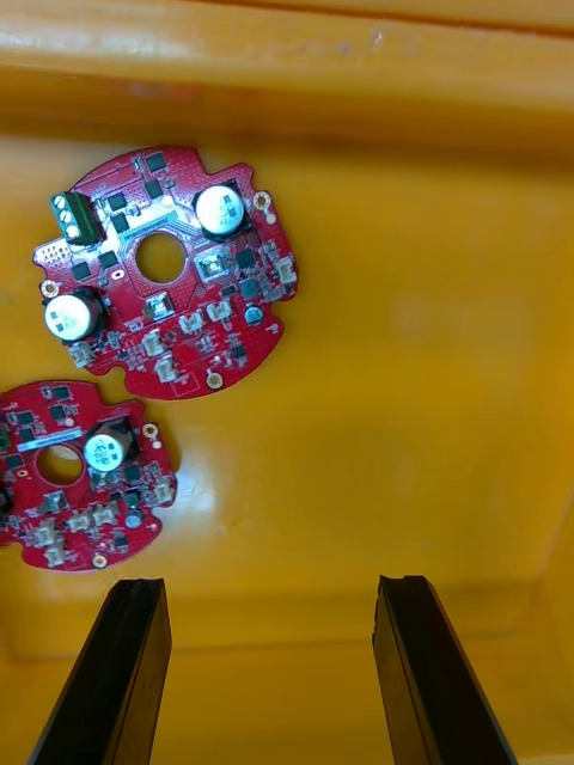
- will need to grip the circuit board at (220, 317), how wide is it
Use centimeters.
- ~8.8cm
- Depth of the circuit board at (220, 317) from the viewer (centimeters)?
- ~17.1cm
